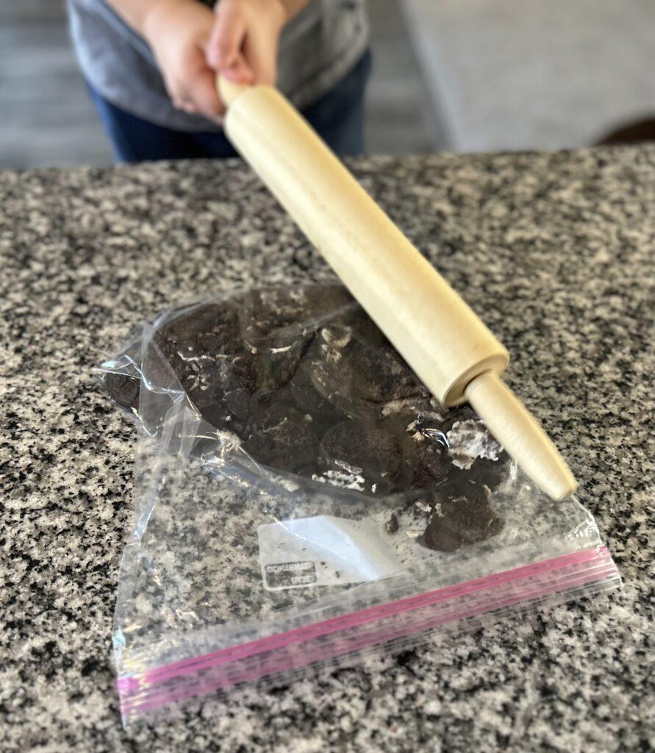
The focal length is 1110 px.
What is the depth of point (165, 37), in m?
0.83
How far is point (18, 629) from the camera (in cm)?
57.7
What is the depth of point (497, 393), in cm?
62.3
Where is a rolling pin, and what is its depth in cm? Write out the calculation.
Location: (388, 276)
Endpoints: (220, 76), (569, 493)
Size in the image = √((569 - 220)² + (493 - 76)²) = 544 px
Real size ≈ 32.6 cm
Depth = focal length · real size / size in the image = 1110 · 32.6 / 544 = 66.5 cm
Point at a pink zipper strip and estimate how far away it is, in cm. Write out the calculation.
Location: (357, 618)
Endpoints: (120, 690), (610, 558)
Size in the image = √((610 - 120)² + (690 - 558)²) = 507 px
Real size ≈ 26.0 cm
Depth = focal length · real size / size in the image = 1110 · 26.0 / 507 = 56.9 cm
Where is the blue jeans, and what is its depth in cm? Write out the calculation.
Location: (215, 145)
Endpoints: (112, 140), (362, 111)
Size in the image = √((362 - 112)² + (140 - 111)²) = 252 px
Real size ≈ 22.7 cm
Depth = focal length · real size / size in the image = 1110 · 22.7 / 252 = 100.0 cm
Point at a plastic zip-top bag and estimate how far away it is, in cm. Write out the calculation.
Location: (313, 500)
Endpoints: (136, 466), (611, 560)
Size in the image = √((611 - 136)² + (560 - 466)²) = 484 px
Real size ≈ 26.4 cm
Depth = focal length · real size / size in the image = 1110 · 26.4 / 484 = 60.5 cm
